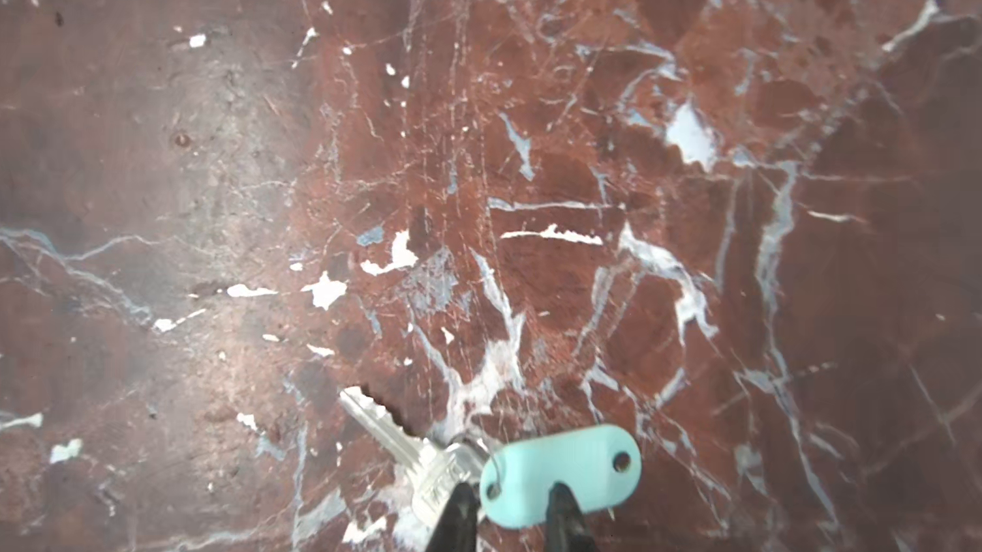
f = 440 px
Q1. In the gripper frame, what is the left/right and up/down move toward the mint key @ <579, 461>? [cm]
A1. 2.3 cm right, 2.5 cm down

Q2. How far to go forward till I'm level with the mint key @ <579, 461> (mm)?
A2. 30 mm

